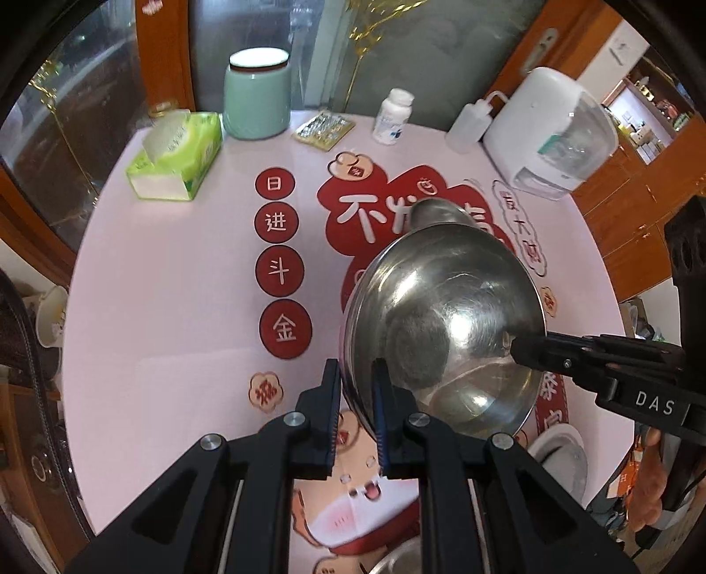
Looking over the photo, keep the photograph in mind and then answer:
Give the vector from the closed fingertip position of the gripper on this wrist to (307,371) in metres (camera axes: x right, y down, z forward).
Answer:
(-0.044, 0.038, 0.137)

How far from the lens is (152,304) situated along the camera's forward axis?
24.7cm

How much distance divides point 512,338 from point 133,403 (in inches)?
13.75

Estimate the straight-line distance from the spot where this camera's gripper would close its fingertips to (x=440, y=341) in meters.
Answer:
0.059

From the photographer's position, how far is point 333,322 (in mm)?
293

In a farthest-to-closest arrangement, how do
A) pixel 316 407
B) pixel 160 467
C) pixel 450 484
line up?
1. pixel 160 467
2. pixel 316 407
3. pixel 450 484

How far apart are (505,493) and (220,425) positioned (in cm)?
25.9

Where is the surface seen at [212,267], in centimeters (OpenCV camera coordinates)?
(-15.9, -3.6, 28.0)

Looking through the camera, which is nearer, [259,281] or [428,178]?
[259,281]

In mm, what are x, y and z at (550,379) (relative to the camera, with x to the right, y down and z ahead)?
(323, 129, 339)

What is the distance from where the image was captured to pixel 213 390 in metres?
0.238

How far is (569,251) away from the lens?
477 mm

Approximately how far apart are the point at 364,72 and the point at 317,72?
9.1 cm

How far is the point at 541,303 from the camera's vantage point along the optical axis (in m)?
0.133

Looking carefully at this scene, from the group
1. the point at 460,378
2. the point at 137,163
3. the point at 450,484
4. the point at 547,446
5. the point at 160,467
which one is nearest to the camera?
the point at 450,484

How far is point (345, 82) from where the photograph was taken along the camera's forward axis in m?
0.405

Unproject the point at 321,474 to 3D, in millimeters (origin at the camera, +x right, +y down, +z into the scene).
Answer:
(-9, 51, 68)

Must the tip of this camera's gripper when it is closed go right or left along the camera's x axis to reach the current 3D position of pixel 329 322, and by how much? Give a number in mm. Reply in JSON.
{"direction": "left", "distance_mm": 23}

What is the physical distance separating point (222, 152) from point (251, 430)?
0.388m

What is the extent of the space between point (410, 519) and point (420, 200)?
0.380 m

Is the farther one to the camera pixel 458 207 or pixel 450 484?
pixel 458 207

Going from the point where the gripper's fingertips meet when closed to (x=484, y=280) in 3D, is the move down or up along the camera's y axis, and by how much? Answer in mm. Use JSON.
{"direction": "up", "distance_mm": 46}

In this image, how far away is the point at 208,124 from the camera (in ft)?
0.935

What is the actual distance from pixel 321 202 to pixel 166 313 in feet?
0.785

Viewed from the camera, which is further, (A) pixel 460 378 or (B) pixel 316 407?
(A) pixel 460 378

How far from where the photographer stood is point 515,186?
48.2cm

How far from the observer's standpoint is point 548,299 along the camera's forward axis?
397 millimetres
